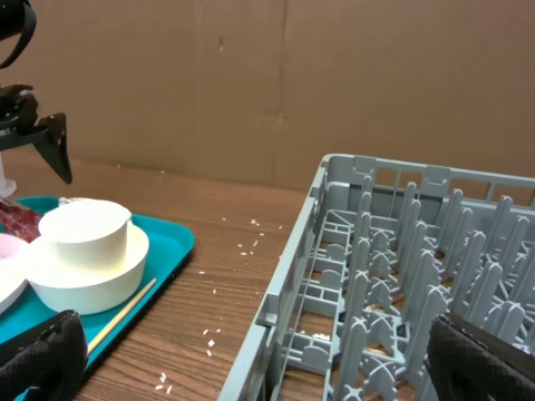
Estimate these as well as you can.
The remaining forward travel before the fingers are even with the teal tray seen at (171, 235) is 34.1 centimeters.
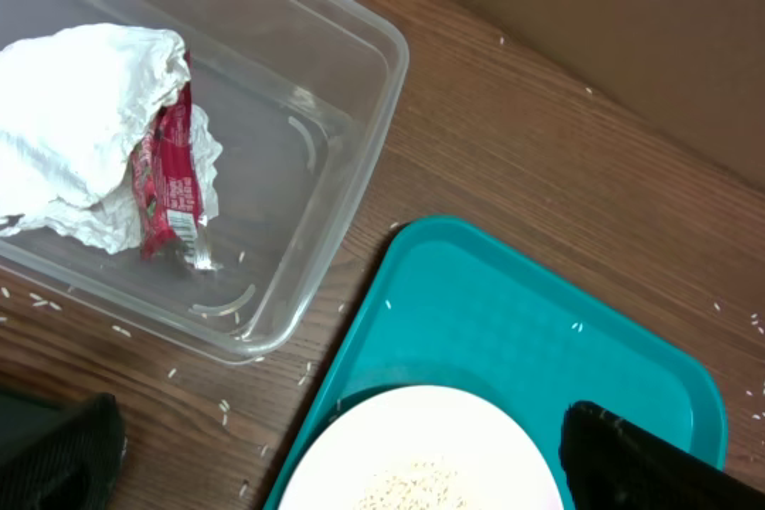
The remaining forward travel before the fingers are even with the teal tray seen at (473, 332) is 19.9 centimeters.
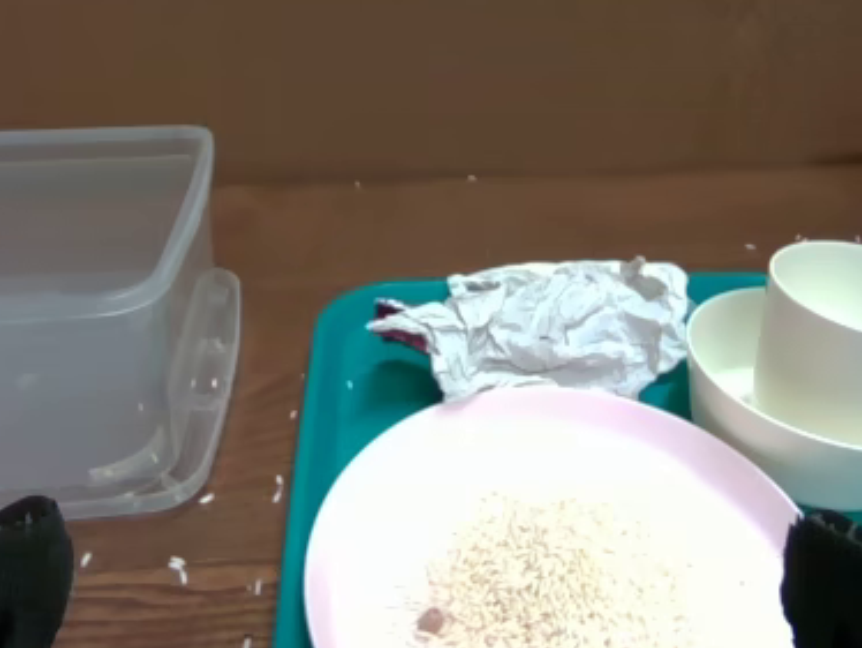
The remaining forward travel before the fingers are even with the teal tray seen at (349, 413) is 22.5 centimeters.
